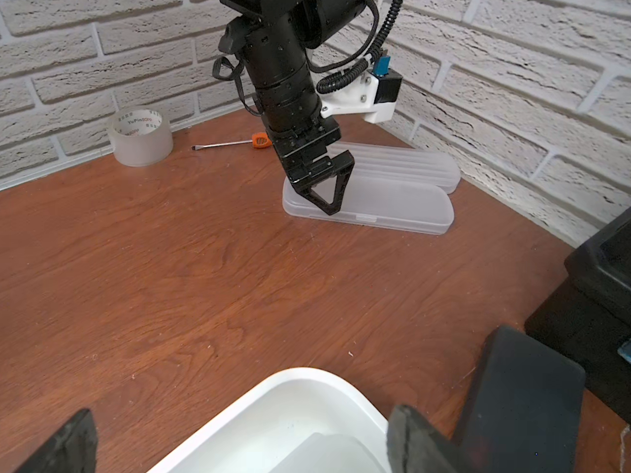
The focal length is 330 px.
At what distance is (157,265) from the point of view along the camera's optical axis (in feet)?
1.21

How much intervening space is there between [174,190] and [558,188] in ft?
1.69

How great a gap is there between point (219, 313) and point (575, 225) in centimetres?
47.2

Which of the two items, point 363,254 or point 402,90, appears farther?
point 402,90

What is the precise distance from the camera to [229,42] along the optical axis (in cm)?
29.4

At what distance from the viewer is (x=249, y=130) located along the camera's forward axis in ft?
1.91

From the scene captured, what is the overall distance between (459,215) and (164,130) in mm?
445

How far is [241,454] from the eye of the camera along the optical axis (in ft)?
0.77

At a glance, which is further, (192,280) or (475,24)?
(475,24)

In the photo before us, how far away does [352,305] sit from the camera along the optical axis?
1.220ft

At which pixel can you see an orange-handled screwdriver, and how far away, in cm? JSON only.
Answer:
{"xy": [235, 144], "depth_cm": 54.8}

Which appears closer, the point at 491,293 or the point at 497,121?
the point at 491,293

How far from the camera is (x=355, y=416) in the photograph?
0.800 feet

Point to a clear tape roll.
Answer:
(141,139)

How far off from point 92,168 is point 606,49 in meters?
0.66

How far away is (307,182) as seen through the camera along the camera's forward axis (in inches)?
14.30

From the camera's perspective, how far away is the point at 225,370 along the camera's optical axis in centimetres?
30.3

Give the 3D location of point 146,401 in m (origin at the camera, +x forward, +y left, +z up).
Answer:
(0.274, 0.154, -0.140)

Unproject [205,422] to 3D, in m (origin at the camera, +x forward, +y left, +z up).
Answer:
(0.272, 0.097, -0.150)
